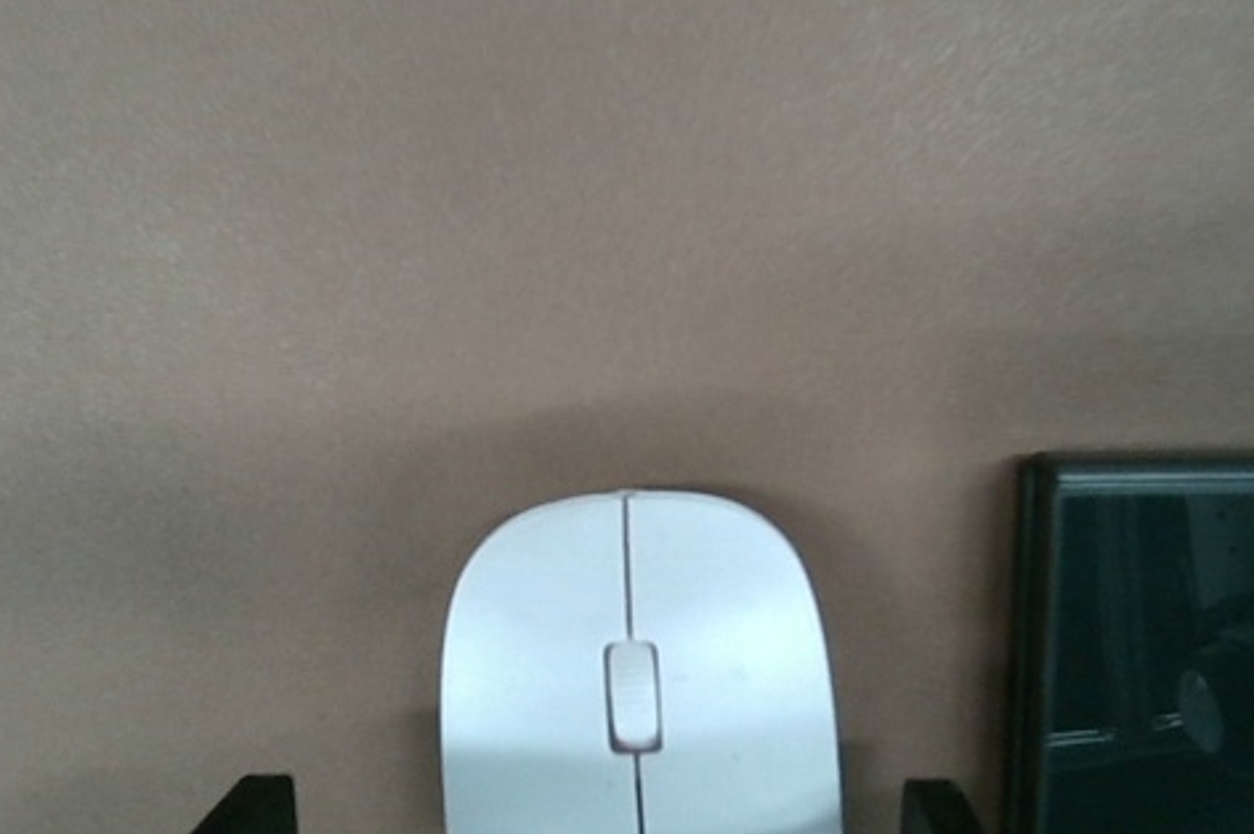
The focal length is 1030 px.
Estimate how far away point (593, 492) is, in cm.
15.8
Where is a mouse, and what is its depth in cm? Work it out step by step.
Pixel: (636, 694)
Edge pixels: (445, 794), (838, 779)
Size in pixels = sqrt((838 - 445)**2 + (794 - 779)**2) = 393 px
Physical size ~ 5.4 cm
Distance from the camera = focal length * physical size / size in pixels = 1030 * 5.4 / 393 = 14.2 cm
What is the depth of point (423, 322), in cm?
15.4
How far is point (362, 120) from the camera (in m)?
0.150
